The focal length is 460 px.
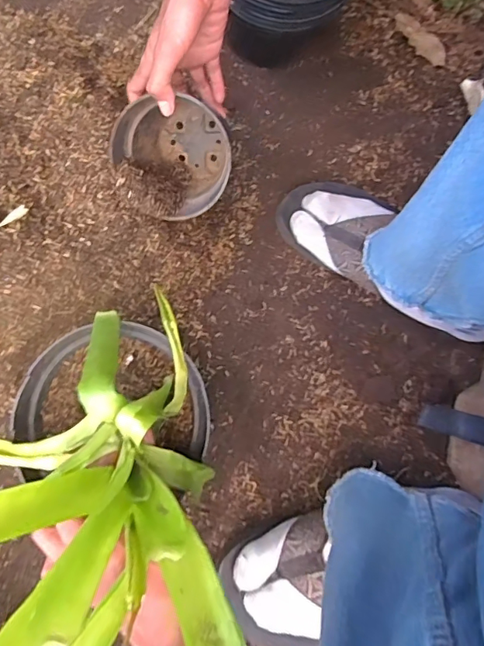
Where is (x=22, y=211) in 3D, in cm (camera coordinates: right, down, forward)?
(-23.6, -12.1, 44.7)

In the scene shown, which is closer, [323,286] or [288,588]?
[288,588]

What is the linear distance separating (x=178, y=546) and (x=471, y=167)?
0.310 m

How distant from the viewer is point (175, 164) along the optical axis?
50.7 cm

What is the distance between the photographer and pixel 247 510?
580 mm

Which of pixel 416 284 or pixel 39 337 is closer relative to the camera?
pixel 416 284

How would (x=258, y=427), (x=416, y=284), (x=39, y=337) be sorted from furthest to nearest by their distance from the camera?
1. (x=258, y=427)
2. (x=39, y=337)
3. (x=416, y=284)

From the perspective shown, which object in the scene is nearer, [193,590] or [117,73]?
[193,590]

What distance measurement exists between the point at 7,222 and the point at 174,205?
6.97 inches

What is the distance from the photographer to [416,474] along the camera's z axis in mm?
610

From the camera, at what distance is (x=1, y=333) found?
19.56 inches

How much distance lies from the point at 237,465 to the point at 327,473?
0.334ft

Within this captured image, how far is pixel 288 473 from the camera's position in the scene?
0.588 m

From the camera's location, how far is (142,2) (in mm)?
572

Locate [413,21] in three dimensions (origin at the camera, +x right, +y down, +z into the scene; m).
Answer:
(0.257, -0.455, 0.631)

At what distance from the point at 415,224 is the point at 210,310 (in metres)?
0.272

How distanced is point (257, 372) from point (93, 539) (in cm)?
31.8

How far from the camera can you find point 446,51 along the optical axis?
24.90 inches

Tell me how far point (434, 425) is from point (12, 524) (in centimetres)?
40.2

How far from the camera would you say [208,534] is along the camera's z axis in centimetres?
57.4

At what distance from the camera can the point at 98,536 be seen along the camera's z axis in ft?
0.992

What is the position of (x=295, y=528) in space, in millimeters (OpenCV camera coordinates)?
(45, 191, 546)

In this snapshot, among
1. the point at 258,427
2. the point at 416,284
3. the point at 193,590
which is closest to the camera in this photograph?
the point at 193,590
